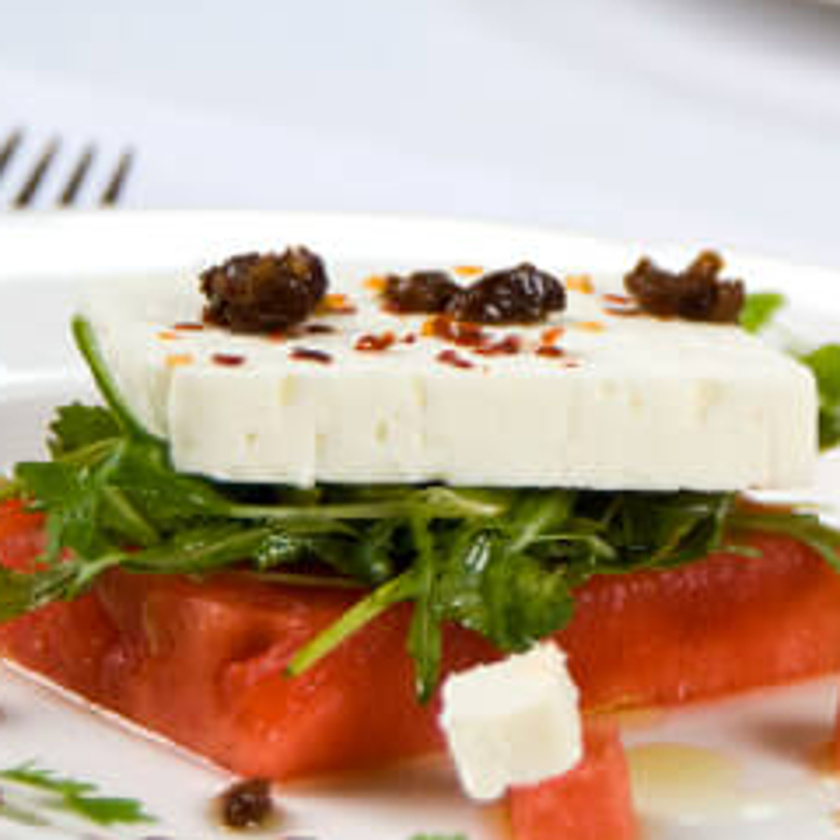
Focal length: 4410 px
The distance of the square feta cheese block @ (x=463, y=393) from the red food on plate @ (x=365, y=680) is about 1.4 inches.
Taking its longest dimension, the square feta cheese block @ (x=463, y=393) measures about 3.3 inches.
